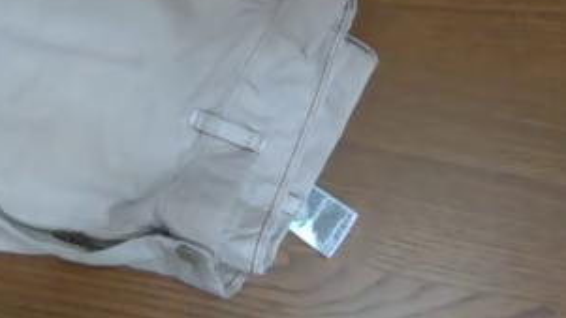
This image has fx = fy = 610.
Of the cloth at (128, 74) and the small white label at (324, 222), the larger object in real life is the cloth.
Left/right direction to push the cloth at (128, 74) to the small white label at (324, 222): right.
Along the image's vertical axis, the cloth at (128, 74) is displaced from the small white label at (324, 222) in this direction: up.
